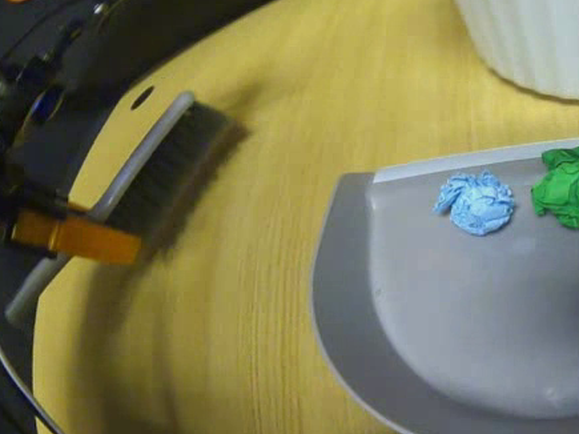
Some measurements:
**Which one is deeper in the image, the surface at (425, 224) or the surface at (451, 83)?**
surface at (451, 83)

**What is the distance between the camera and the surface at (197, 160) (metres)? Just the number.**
0.332

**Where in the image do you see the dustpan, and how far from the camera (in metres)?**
(547, 300), 0.150 m

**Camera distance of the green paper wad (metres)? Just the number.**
0.147

